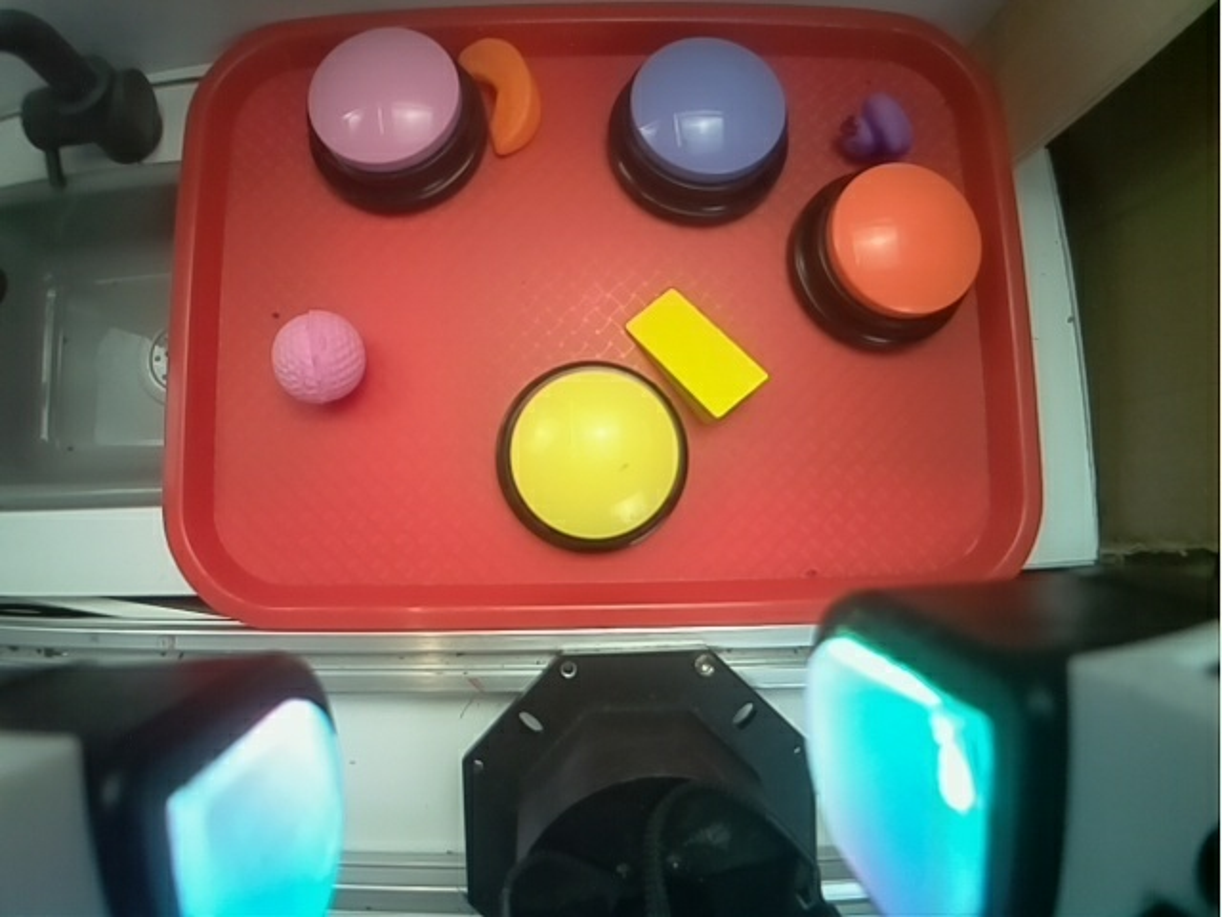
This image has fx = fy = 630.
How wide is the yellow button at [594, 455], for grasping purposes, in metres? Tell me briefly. Measured across, the yellow button at [594, 455] comes to 0.086 metres.
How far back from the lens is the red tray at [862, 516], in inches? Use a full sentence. In camera coordinates, the red tray at [862, 516] has a depth of 12.3 inches.
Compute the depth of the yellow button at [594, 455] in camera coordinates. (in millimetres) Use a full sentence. The camera is separated from the yellow button at [594, 455] by 281 millimetres.
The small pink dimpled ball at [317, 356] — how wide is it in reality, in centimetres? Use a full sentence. The physical width of the small pink dimpled ball at [317, 356] comes out to 4.2 centimetres.
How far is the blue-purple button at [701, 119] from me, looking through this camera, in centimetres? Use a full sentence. The z-distance from the camera to the blue-purple button at [701, 119] is 29.2 centimetres.
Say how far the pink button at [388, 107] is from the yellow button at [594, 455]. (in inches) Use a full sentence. Measured in 3D, the distance from the pink button at [388, 107] to the yellow button at [594, 455] is 7.5 inches.
